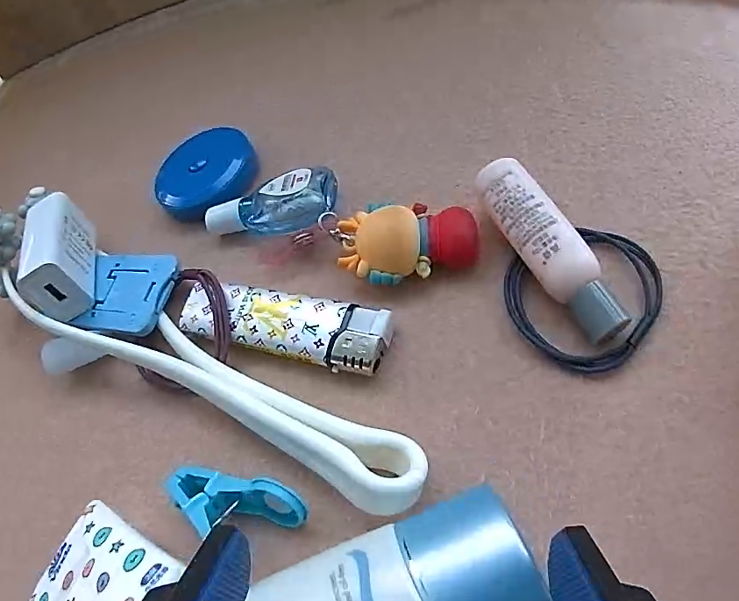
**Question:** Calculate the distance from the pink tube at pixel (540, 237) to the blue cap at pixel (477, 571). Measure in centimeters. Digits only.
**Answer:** 10.3

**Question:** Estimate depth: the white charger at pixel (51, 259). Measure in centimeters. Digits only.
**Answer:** 18.9

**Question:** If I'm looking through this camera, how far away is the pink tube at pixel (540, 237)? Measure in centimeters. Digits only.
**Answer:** 16.7

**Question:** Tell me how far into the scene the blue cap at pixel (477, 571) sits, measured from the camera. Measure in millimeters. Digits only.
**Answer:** 116

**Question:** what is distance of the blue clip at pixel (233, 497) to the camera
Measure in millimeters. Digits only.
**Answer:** 158

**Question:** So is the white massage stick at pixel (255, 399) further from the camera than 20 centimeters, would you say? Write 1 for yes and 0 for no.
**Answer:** 0

